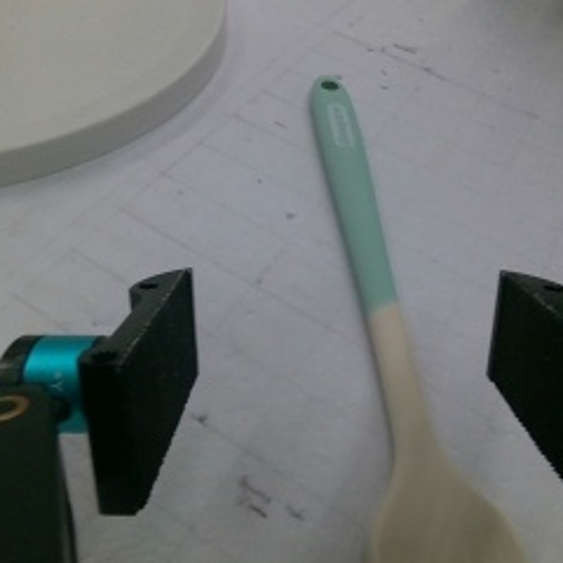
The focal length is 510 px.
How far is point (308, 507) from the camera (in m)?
0.111
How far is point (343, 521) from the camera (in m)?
0.111
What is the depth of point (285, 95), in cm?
19.8
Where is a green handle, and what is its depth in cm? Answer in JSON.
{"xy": [334, 120], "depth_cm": 18.1}
